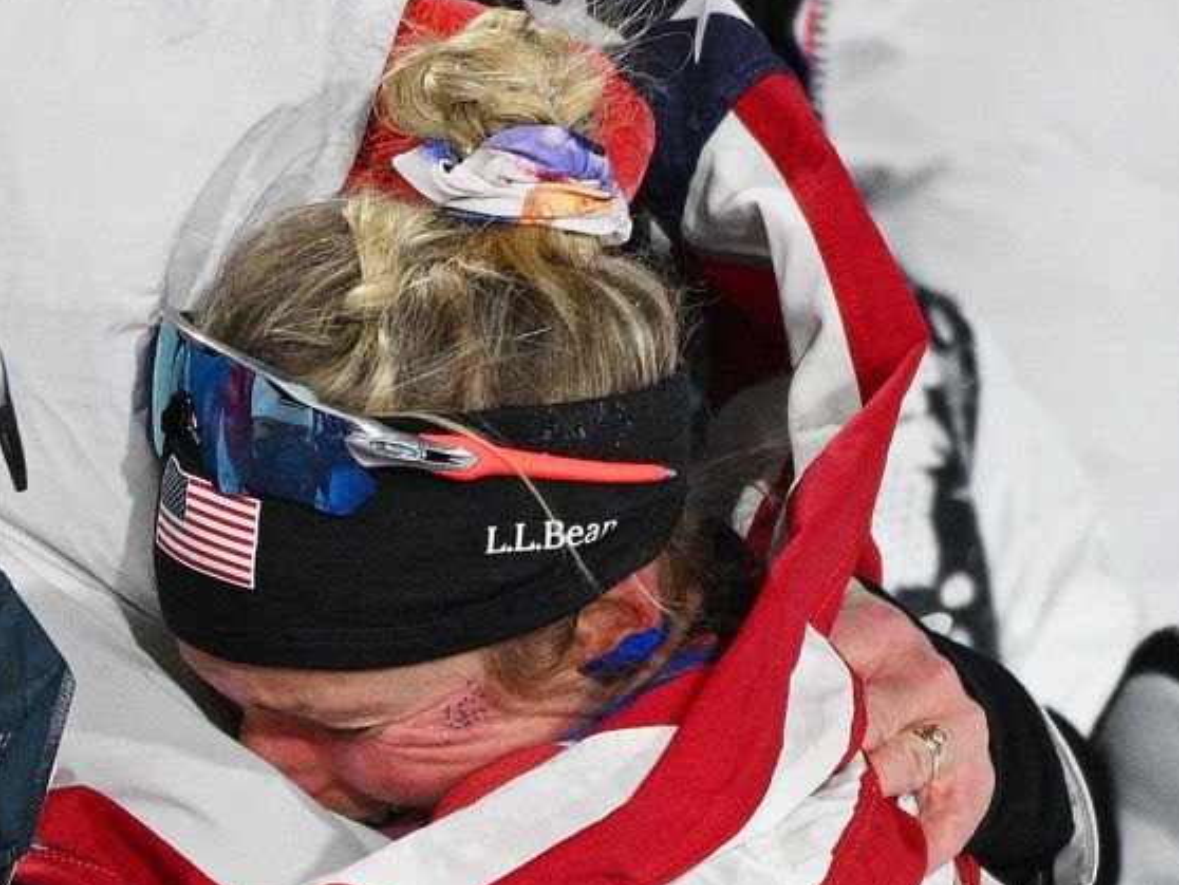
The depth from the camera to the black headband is 1.83 metres.
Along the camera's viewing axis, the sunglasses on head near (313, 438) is 1.82 metres out.
